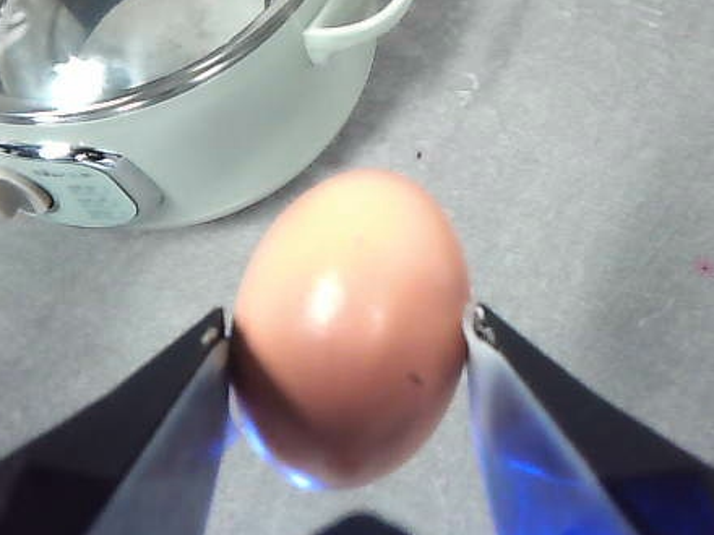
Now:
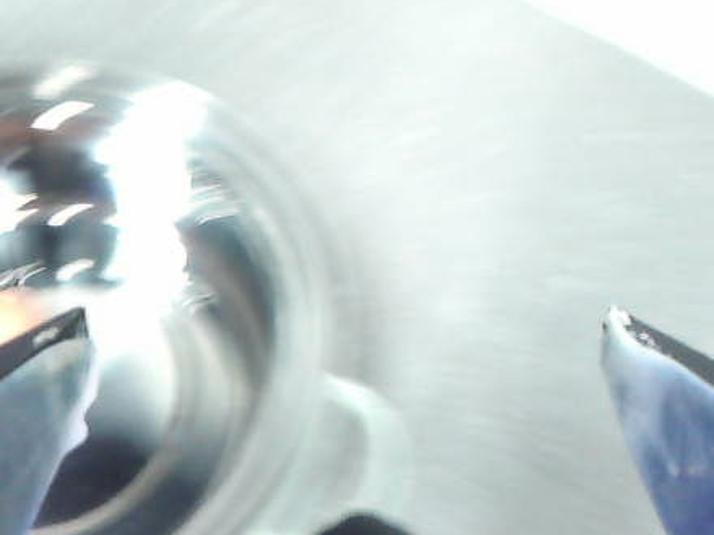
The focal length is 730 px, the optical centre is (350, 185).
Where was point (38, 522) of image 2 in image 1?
on the gripper
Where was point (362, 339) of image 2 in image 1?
out of view
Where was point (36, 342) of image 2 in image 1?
on the gripper
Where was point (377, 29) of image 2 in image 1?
out of view
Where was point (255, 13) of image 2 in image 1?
out of view
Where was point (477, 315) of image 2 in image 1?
out of view
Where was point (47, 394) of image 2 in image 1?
on the gripper
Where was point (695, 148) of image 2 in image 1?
out of view
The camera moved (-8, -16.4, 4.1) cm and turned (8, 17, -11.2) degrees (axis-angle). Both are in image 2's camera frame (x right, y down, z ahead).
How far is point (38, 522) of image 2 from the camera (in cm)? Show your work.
Same point in image 1: it moves with the camera, so can't triangulate
Depth ≈ 9.5 cm
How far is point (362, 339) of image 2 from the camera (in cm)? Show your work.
Same point in image 1: out of view, so can't triangulate
Depth ≈ 44.1 cm
